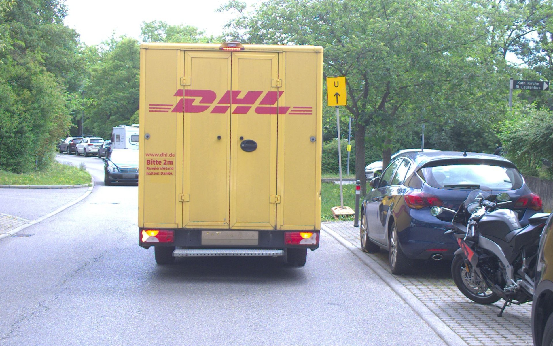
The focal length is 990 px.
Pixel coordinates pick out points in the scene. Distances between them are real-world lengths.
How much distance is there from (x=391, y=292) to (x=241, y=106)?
2.60 m

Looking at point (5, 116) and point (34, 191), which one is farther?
point (5, 116)

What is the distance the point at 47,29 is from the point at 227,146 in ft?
126

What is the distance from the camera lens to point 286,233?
10958 mm

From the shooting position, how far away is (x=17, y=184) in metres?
32.8

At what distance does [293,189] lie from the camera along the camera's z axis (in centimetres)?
1098

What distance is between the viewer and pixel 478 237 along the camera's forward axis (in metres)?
9.05

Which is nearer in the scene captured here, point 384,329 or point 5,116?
point 384,329

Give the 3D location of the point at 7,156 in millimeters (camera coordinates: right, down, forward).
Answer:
(-9620, -448, 35526)

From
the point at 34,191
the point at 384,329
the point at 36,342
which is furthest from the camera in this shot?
the point at 34,191

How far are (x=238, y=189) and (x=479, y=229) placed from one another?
9.79ft

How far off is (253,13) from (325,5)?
416 centimetres

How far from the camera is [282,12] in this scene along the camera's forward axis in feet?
77.7

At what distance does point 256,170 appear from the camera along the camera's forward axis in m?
10.9

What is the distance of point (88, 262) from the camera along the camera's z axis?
13.1 metres

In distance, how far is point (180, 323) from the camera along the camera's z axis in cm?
868

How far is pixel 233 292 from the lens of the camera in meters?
10.5

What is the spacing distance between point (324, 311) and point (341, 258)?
457 centimetres

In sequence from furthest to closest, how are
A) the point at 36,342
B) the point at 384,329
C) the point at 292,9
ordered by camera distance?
the point at 292,9 > the point at 384,329 > the point at 36,342

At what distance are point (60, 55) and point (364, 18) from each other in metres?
23.9

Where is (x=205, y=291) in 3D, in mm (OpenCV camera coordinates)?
(-742, 1298, 10581)

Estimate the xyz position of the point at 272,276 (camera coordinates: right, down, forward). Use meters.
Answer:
(-0.03, 1.27, 11.85)
